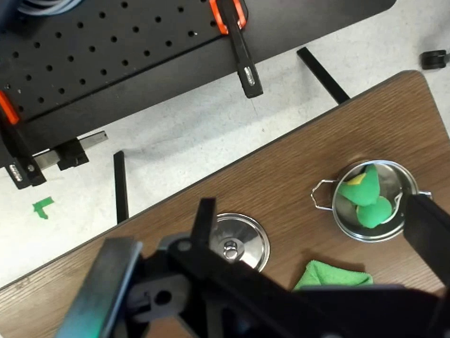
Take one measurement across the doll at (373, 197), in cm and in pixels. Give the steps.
True size ~ 7.1 cm
Edges: (357, 174), (389, 220)
Apparent size = sqrt((389 - 357)**2 + (220 - 174)**2) = 56 px
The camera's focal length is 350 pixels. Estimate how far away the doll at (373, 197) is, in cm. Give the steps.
Depth = focal length * true size / apparent size = 350 * 7.1 / 56 = 44.4 cm
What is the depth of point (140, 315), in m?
0.106
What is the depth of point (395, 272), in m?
0.465
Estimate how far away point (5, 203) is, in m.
1.175
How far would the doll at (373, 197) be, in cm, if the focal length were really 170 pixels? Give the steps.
Depth = focal length * true size / apparent size = 170 * 7.1 / 56 = 21.6 cm
